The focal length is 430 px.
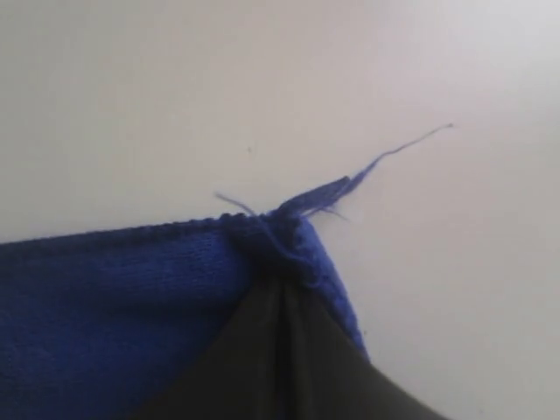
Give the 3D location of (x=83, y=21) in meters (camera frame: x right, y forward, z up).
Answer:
(-0.058, 0.130, 0.051)

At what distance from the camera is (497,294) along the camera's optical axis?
12.9cm

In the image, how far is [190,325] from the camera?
11.4 centimetres

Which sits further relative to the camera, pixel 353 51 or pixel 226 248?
pixel 353 51

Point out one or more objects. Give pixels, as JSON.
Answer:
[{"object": "loose thread", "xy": [357, 181]}]

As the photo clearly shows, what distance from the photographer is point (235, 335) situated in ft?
0.273

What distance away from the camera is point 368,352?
0.122m

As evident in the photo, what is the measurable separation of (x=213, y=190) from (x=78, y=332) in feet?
0.166

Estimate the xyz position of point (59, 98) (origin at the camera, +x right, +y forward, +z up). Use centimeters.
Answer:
(-6.3, 12.6, 2.7)

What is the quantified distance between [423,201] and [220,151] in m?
0.063

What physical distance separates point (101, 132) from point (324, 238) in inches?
2.82

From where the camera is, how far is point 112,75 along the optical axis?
0.421 ft

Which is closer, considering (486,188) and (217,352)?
(217,352)

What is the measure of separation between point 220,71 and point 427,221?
0.255 ft

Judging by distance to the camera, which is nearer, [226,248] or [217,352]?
[217,352]

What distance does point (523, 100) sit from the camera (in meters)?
0.141

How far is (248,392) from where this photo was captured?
0.065 m

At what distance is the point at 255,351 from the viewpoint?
3.06 inches
